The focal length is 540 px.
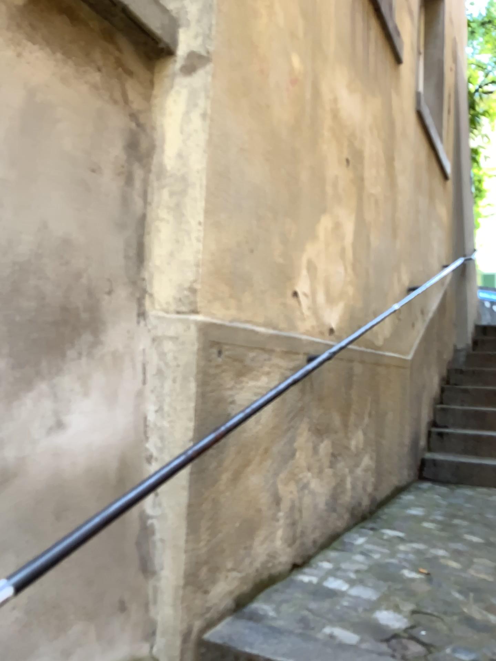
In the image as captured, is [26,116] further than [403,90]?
No

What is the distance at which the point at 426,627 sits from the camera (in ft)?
4.44

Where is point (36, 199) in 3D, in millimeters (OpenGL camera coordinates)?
(-454, 277, -1151)

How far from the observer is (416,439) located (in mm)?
3596

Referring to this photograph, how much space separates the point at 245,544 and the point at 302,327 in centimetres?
76

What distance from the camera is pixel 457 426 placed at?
3980 millimetres

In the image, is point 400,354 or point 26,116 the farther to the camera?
point 400,354

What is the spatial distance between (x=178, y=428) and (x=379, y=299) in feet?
6.20

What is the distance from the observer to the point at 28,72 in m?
1.16

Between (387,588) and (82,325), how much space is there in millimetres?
1159

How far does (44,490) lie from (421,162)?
12.5 ft

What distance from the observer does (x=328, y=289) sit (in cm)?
217

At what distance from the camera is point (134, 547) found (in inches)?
48.7

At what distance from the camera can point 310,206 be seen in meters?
2.02

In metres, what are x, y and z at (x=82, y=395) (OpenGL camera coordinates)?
(-0.36, -0.14, -1.17)

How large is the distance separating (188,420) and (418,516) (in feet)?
5.25

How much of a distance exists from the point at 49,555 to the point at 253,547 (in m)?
0.82

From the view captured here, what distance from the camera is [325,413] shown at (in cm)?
207

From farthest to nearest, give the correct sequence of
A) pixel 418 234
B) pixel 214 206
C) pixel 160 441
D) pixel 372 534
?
pixel 418 234, pixel 372 534, pixel 214 206, pixel 160 441

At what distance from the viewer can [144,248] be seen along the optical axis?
1.40 metres

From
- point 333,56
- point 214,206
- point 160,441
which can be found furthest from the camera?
point 333,56

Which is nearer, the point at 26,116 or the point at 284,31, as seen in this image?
the point at 26,116

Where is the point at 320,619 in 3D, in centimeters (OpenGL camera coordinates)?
(18, -74, -138)
